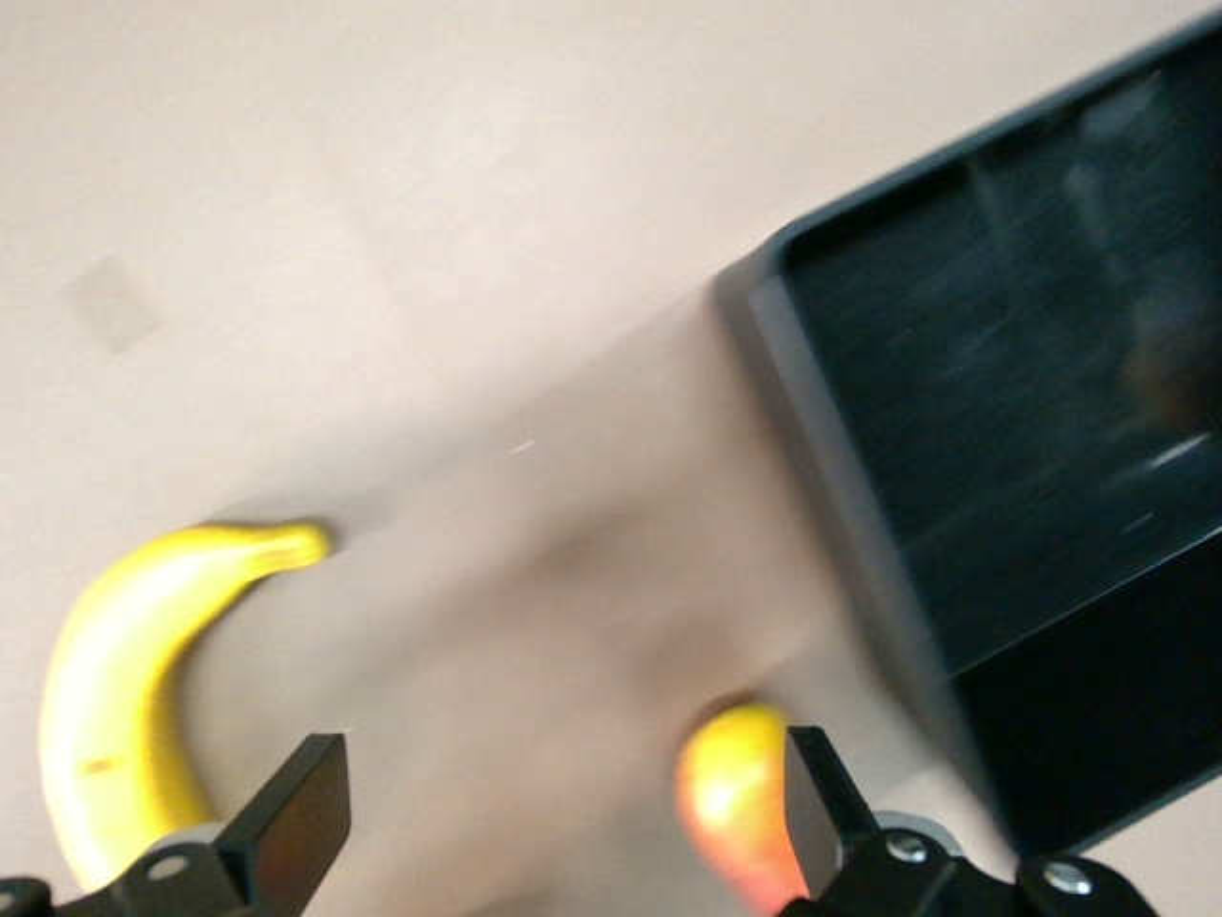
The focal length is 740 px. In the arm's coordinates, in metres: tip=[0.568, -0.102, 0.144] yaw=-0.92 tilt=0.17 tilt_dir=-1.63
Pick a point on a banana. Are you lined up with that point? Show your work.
Banana: at (121, 784)
Going straight down, the gripper lands at: (545, 543)
Error right in the image ≈ -0.162 m
Error up in the image ≈ -0.072 m
Image right, in the arm's axes = (cos(yaw), sin(yaw)) = (cos(-0.92), sin(-0.92)) = (0.606, -0.796)
Image up, in the arm's axes = (-sin(yaw), cos(yaw)) = (0.796, 0.606)
Move = error right × image right + error up × image up = -0.162 × (0.606, -0.796) + (-0.072) × (0.796, 0.606) = (-0.155, 0.085) m
Goal = tip + move = (0.568, -0.102) + (-0.155, 0.085) = (0.413, -0.017) m
Distance to move = √((-0.155)² + 0.085²) = 0.177 m
Lined up (within 0.02 m)? 0.177 ≥ 0.02, so no
